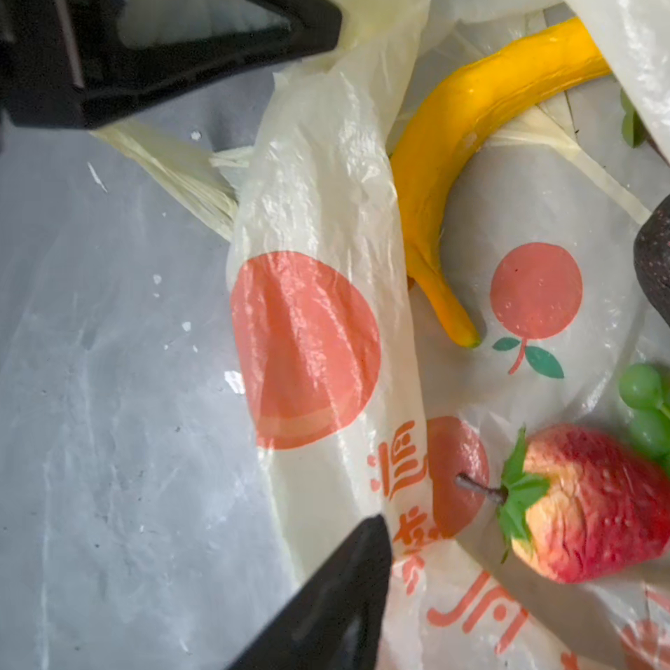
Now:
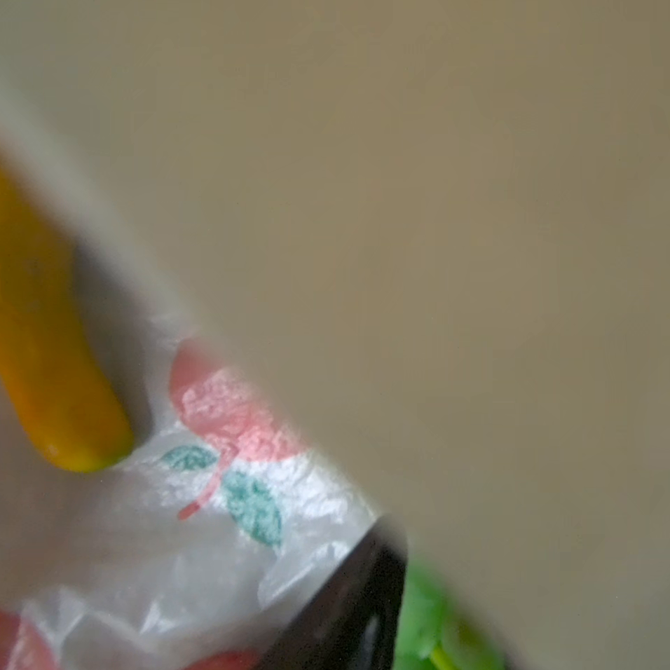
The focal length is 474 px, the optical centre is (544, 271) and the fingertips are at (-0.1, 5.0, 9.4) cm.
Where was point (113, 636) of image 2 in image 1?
[499, 425]
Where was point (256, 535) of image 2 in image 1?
[549, 374]
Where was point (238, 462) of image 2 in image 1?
[530, 341]
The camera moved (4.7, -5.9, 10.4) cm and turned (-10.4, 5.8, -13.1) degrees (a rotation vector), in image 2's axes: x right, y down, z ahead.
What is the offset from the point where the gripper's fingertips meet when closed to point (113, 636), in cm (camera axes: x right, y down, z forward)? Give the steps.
In image 1: (499, 425)
Lens distortion: small
With the camera's turn undone = (499, 425) rotated by (10.4, -5.8, 13.1) degrees = (429, 318)
Shift in y = 318 - 636 = -318 px
Pixels from centre = 318 - 271 = 47 px
Depth = (focal length · move down - pixels from centre · move ahead) / shift = (474 · (-5.9) - 47 · 10.4) / (-318) = (-2796.6 - 488.8) / (-318) = -3285.4 / (-318) = 10.3 cm
Right of the camera ≈ -9.4 cm
Down from the camera ≈ 7.5 cm
Offset = (right, down, depth) - fingertips = (-9.4, 7.5, 10.3) - (-0.1, 5.0, 9.4) = (-9.3, 2.5, 0.9) cm
Between the fingers? no
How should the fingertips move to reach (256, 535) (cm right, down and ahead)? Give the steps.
In image 1: (549, 374)
Lens distortion: small
With the camera's turn undone = (549, 374) rotated by (10.4, -5.8, 13.1) degrees = (488, 280)
Shift in y = 280 - 535 = -255 px
Pixels from centre = 280 - 271 = 9 px
Depth = (focal length · move down - pixels from centre · move ahead) / shift = (474 · (-5.9) - 9 · 10.4) / (-255) = (-2796.6 - 93.6) / (-255) = -2890.2 / (-255) = 11.3 cm
Right of the camera ≈ -6.9 cm
Down from the camera ≈ 5.9 cm
Offset = (right, down, depth) - fingertips = (-6.9, 5.9, 11.3) - (-0.1, 5.0, 9.4) = (-6.8, 0.9, 1.9) cm
Between the fingers? no
